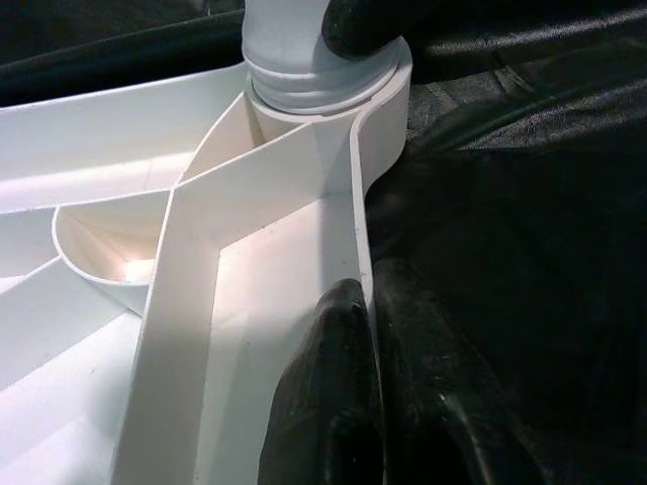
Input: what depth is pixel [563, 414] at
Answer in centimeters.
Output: ~9.9 cm
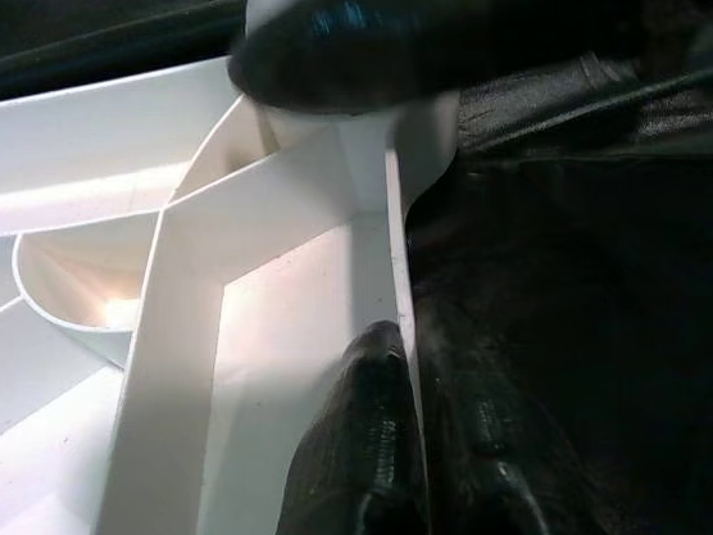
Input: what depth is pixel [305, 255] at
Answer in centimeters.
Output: ~16.1 cm
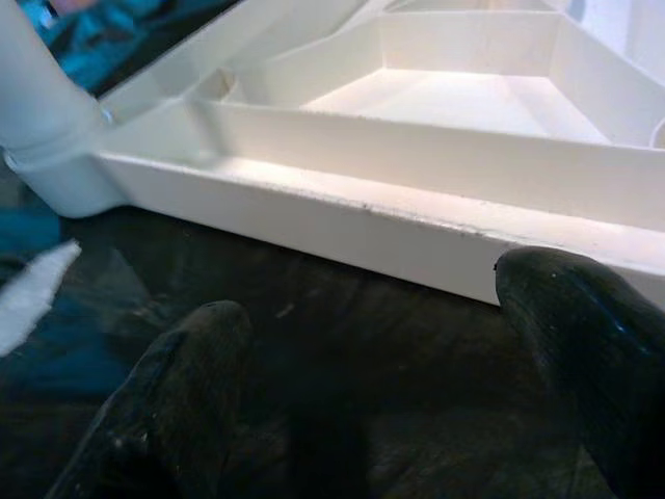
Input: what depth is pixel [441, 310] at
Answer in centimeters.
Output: ~15.0 cm
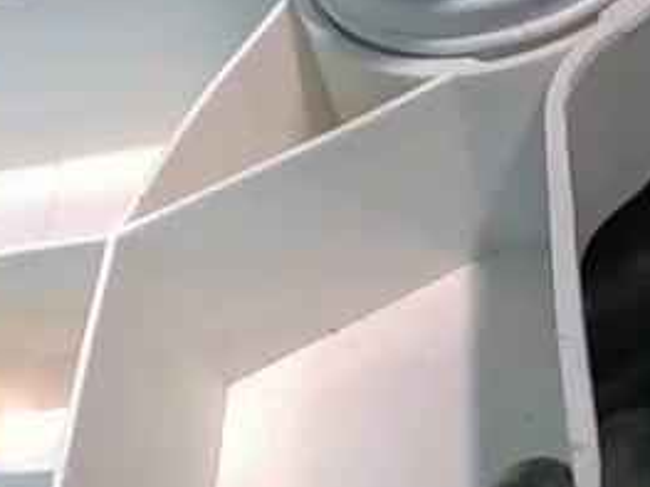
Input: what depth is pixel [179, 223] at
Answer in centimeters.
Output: ~14.7 cm
